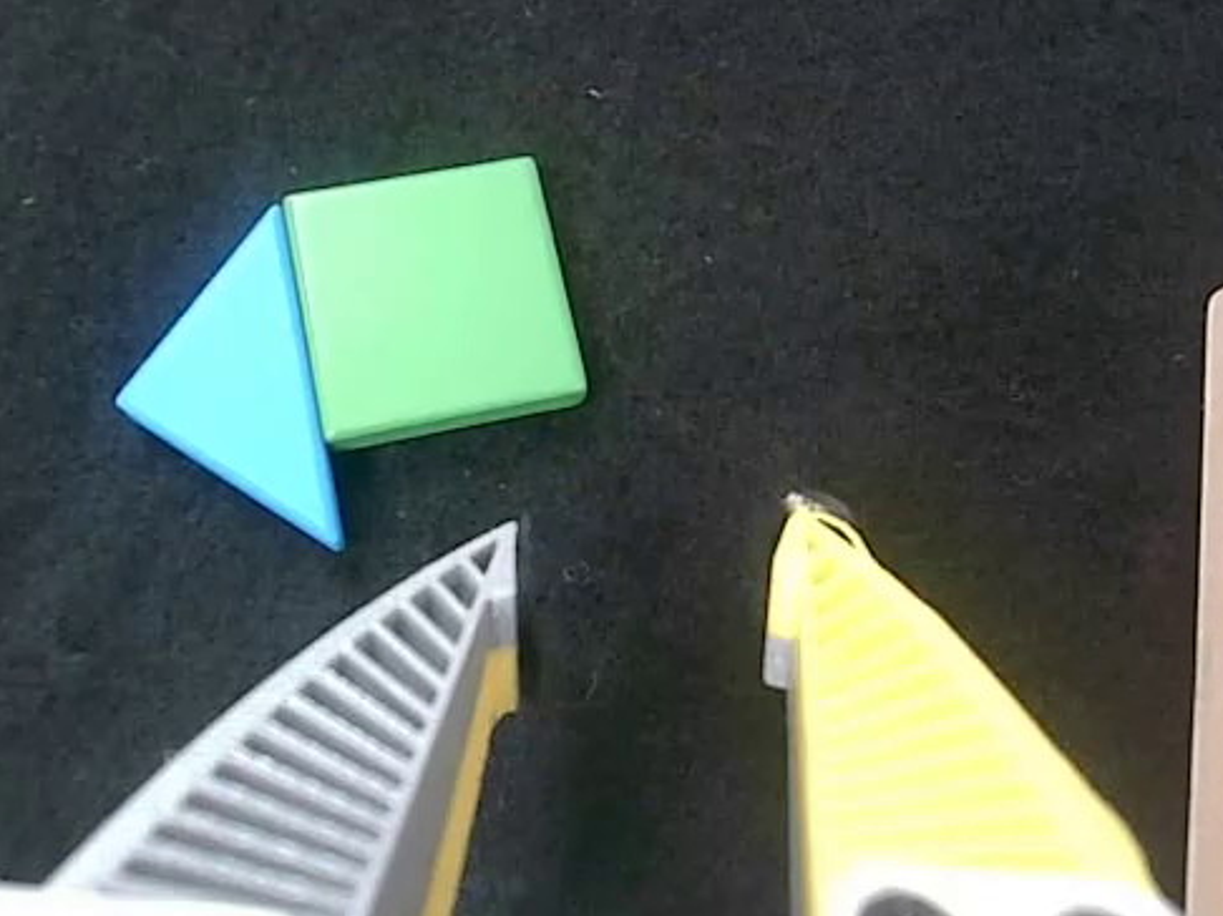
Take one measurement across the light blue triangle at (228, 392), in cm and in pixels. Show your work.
Actual span ≈ 2.3 cm
Edges: (125, 412), (311, 377)
Apparent span = √((311 - 125)² + (412 - 377)²) = 189 px
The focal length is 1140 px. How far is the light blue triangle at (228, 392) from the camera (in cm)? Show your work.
Distance from the camera = focal length × actual span / apparent span = 1140 × 2.3 / 189 = 13.9 cm
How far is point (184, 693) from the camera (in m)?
0.146
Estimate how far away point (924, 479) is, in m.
0.164
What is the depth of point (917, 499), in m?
0.163
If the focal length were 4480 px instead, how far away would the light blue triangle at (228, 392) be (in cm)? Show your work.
Distance from the camera = focal length × actual span / apparent span = 4480 × 2.3 / 189 = 54.5 cm
